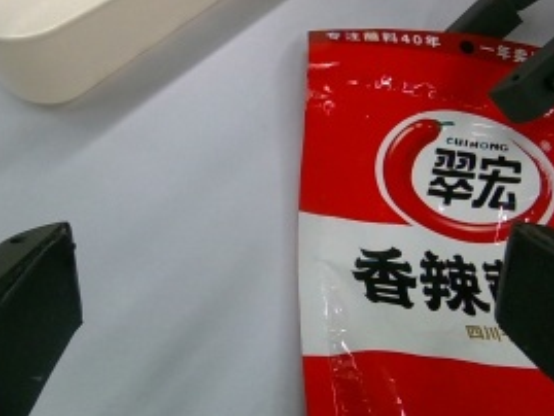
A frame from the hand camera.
please estimate depth for the point at [468, 194] -> Estimated at 8.3 in.
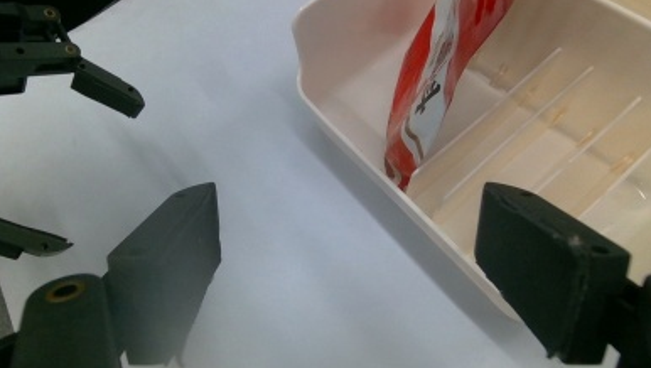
please estimate depth for the point at [260, 324] -> Estimated at 9.7 in.
